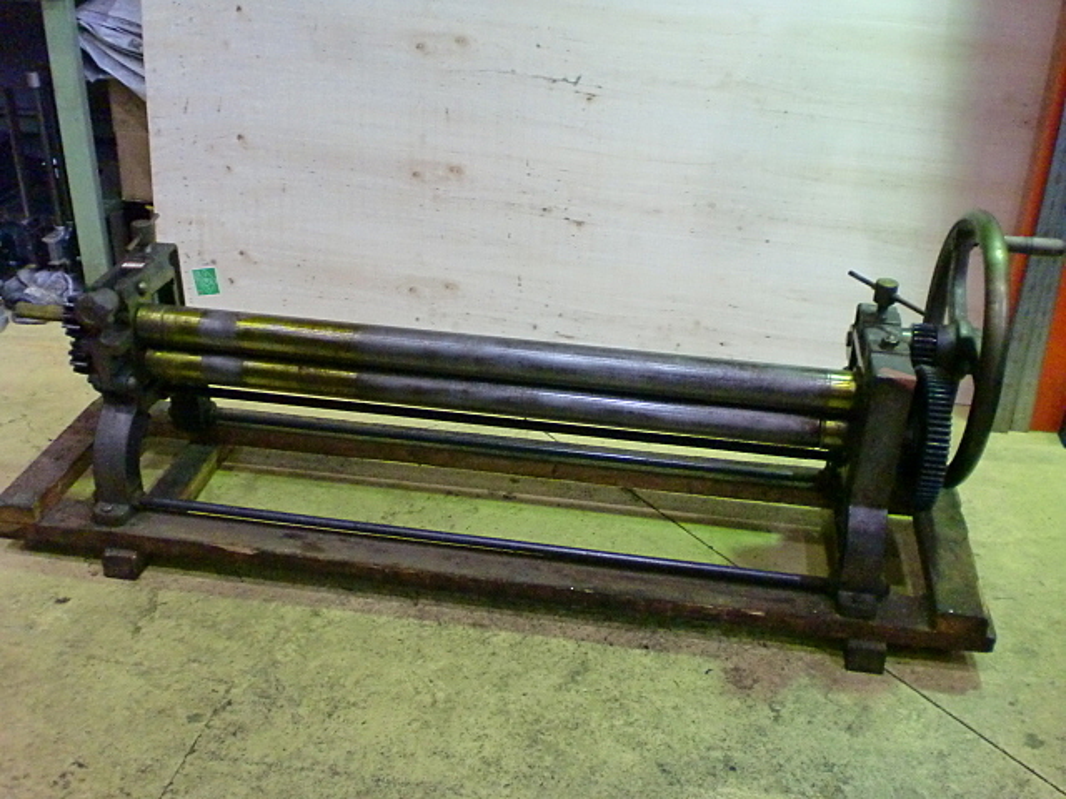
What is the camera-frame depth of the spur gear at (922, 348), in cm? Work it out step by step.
Edges: (923, 322), (924, 365)
True size parallel to the image plane ≈ 6.4 cm
Size in the image = √((924 − 923)² + (365 − 322)²) = 43 px
Focal length ≈ 1080 px
Depth = focal length × true size ÷ size in the image = 1080 × 6.4 ÷ 43 = 160.7 cm
